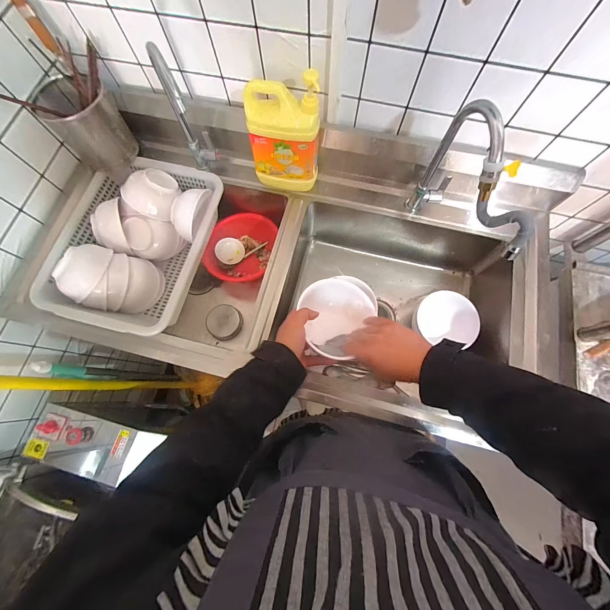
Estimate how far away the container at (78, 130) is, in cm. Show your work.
Endpoints: (43, 84), (133, 169)
True span ≈ 30.4 cm
Span in pixels = √((133 - 43)² + (169 - 84)²) = 124 px
Focal length ≈ 280 px
Distance from the camera = focal length × true span / span in pixels = 280 × 30.4 / 124 = 68.6 cm
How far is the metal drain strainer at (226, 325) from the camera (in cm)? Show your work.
Endpoints: (205, 322), (243, 322)
True span ≈ 10.9 cm
Span in pixels = 243 - 205 = 38 px
Distance from the camera = focal length × true span / span in pixels = 280 × 10.9 / 38 = 80.3 cm
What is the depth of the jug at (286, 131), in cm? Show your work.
Endpoints: (280, 81), (289, 191)
True span ≈ 23.3 cm
Span in pixels = √((289 - 280)² + (191 - 81)²) = 110 px
Distance from the camera = focal length × true span / span in pixels = 280 × 23.3 / 110 = 59.3 cm
